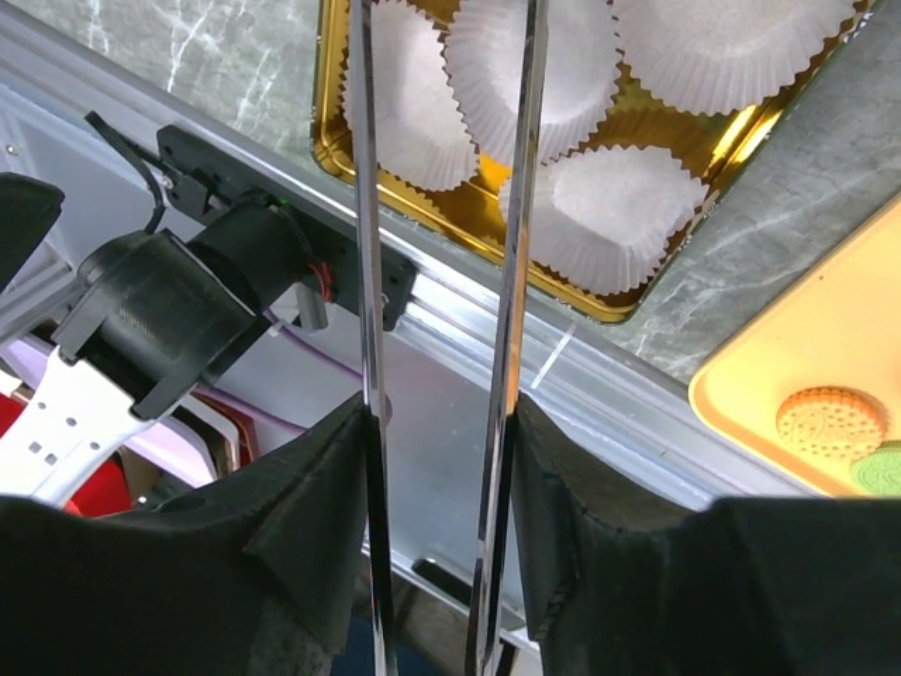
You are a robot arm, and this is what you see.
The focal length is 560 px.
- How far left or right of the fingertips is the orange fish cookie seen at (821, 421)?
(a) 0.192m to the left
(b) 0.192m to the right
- (b)
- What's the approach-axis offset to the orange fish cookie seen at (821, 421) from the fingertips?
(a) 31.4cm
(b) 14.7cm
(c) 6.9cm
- (c)
